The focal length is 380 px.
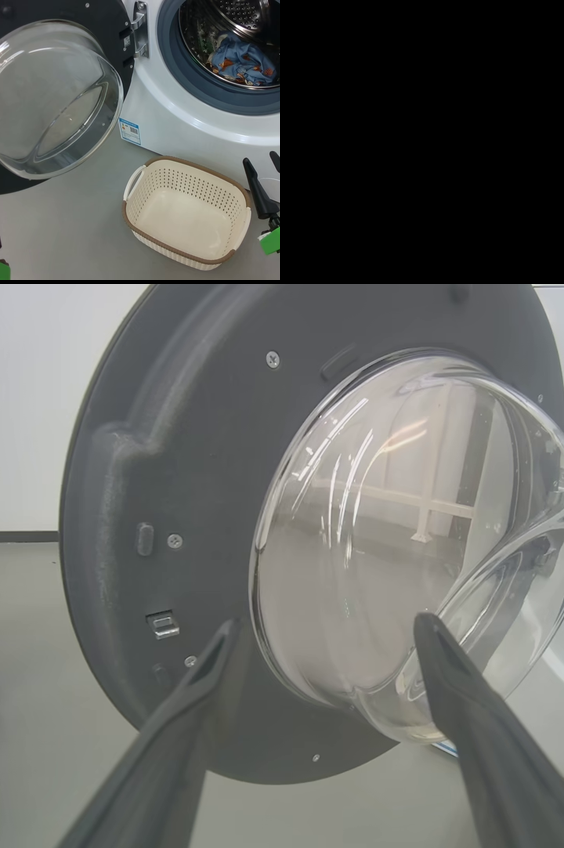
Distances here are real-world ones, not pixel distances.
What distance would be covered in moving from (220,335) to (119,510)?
93 mm

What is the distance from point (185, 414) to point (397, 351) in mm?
135

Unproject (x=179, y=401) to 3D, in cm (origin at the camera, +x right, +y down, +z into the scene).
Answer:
(-4.6, -7.5, 18.7)

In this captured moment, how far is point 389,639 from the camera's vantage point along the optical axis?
0.248m

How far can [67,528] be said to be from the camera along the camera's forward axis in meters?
0.192

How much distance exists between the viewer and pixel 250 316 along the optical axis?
0.614ft

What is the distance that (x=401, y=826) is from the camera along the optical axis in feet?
1.745

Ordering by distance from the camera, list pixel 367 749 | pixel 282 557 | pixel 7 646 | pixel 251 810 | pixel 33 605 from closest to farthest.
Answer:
pixel 282 557
pixel 367 749
pixel 251 810
pixel 7 646
pixel 33 605

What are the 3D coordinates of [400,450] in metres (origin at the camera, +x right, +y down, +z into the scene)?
(0.071, -0.069, 0.222)

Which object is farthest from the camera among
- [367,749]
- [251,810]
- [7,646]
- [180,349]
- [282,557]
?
[7,646]

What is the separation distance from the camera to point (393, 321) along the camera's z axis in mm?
220

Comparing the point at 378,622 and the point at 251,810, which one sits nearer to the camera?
the point at 378,622

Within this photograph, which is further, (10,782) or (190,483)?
(10,782)

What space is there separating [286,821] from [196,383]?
1.955 feet

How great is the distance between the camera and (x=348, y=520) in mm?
220

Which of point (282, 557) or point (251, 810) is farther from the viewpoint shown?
point (251, 810)

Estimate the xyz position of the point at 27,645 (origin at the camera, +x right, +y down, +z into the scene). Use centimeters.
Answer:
(-57.1, 18.1, 93.9)

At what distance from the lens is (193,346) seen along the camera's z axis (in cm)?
18.7

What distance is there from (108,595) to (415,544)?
0.585 ft

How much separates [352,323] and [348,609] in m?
0.162

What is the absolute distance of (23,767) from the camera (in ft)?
2.107

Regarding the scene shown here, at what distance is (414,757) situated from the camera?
643mm

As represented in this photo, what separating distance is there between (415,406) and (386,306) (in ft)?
0.189
